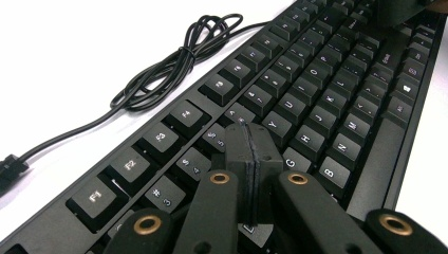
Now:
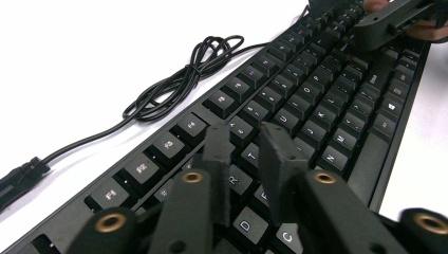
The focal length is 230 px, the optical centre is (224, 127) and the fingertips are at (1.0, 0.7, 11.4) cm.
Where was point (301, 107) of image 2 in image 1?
[308, 91]
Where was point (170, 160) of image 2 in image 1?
[163, 154]
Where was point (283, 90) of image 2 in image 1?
[288, 72]
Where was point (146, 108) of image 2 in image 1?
[136, 96]
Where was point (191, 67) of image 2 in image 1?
[185, 49]
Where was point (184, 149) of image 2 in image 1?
[178, 142]
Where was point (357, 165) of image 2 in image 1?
[371, 154]
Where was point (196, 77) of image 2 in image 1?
[190, 61]
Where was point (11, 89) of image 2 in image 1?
out of view
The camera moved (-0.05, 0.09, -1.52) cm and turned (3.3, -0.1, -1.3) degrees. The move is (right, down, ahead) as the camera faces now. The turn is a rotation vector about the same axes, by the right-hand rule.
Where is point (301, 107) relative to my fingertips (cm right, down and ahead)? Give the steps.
Match in image 1: (308, 91)
Lens distortion: small
Corrected for the turn = (308, 91) rotated by (-3.3, 0.1, 1.3) degrees = (309, 106)
Disparity in x = 309 − 301 = 8 px, too small to triangulate
Depth ≈ 16.2 cm
Right of the camera = (x − centre x) × depth ÷ focal length = (301 − 224) × 16.2 ÷ 230 = 5.4 cm
Down from the camera = (y − centre y) × depth ÷ focal length = (107 − 127) × 16.2 ÷ 230 = -1.4 cm
Offset = (right, down, depth) − fingertips = (5.4, -1.4, 16.2) − (1.0, 0.7, 11.4) = (4.4, -2.1, 4.8) cm
Between the fingers? no
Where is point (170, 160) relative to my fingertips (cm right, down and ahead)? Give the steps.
Match in image 1: (163, 154)
Lens distortion: small
Corrected for the turn = (163, 154) rotated by (-3.3, 0.1, 1.3) degrees = (162, 166)
Disparity in x = 162 − 170 = -8 px, too small to triangulate
Depth ≈ 12.4 cm
Right of the camera = (x − centre x) × depth ÷ focal length = (170 − 224) × 12.4 ÷ 230 = -2.9 cm
Down from the camera = (y − centre y) × depth ÷ focal length = (160 − 127) × 12.4 ÷ 230 = 1.8 cm
Offset = (right, down, depth) − fingertips = (-2.9, 1.8, 12.4) − (1.0, 0.7, 11.4) = (-3.9, 1.1, 1.0) cm
Between the fingers? maybe
